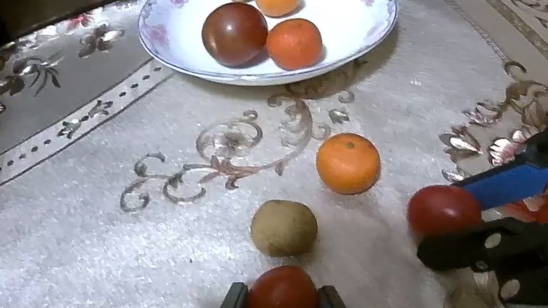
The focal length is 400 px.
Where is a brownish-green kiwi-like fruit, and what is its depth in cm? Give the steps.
Location: (283, 228)
Endpoints: (250, 228), (318, 228)
Span in the image = 318 − 250 = 68 px
Actual span ≈ 3.0 cm
Depth = focal length × actual span ÷ span in the image = 400 × 3.0 ÷ 68 = 17.6 cm
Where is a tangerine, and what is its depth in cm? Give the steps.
Location: (347, 164)
Endpoints: (315, 164), (380, 164)
Span in the image = 380 − 315 = 65 px
Actual span ≈ 3.2 cm
Depth = focal length × actual span ÷ span in the image = 400 × 3.2 ÷ 65 = 19.7 cm
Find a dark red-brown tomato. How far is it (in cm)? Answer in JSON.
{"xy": [234, 34], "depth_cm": 22.1}
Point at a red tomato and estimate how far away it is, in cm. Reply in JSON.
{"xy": [282, 299], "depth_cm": 13.9}
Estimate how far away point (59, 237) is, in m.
0.190
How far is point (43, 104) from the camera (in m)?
0.252
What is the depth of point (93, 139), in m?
0.228
